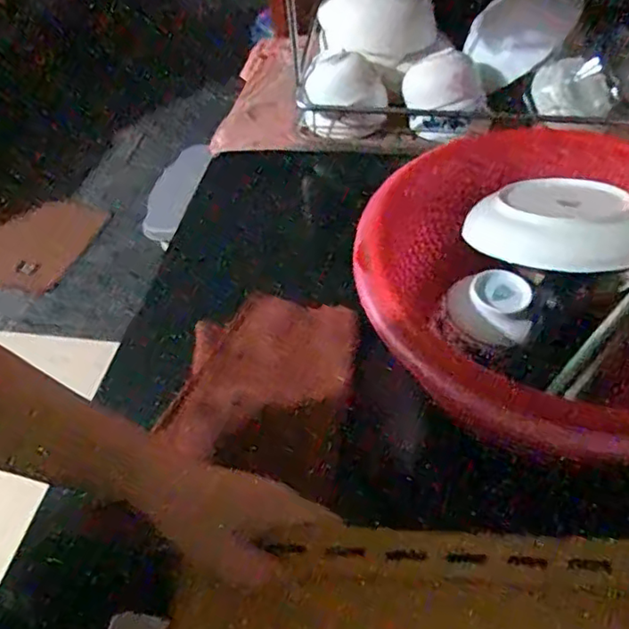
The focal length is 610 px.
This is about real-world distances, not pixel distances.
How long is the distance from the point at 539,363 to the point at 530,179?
22.3cm

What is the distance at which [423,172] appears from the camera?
0.588 metres

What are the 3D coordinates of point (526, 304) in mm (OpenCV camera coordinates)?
(183, -9, 517)

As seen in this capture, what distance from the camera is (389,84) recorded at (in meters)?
0.865

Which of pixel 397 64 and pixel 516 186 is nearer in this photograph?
pixel 516 186

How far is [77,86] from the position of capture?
1051mm

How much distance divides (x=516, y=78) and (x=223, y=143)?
16.63 inches

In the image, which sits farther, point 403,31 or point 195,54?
point 195,54

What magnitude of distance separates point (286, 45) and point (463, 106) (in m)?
0.377

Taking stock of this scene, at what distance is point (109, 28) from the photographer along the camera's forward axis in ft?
3.302

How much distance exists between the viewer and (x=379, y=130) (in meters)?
0.833

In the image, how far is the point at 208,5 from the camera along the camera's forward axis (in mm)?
997

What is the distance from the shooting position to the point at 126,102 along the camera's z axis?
42.36 inches

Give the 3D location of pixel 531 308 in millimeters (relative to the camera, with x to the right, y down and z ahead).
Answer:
(186, -5, 513)

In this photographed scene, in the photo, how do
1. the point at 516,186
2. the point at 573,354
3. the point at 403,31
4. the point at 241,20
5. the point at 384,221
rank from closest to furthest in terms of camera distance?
the point at 573,354, the point at 384,221, the point at 516,186, the point at 403,31, the point at 241,20

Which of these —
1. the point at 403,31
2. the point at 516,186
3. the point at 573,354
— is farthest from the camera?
the point at 403,31

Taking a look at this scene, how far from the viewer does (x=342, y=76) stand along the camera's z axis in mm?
830

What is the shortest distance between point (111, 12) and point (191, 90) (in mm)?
167

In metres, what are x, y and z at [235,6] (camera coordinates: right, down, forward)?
(-0.128, -0.502, 0.986)

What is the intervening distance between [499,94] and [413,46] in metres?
0.147

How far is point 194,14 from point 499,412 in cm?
85.3

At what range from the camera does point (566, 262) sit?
0.503 meters

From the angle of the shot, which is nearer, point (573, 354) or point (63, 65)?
point (573, 354)
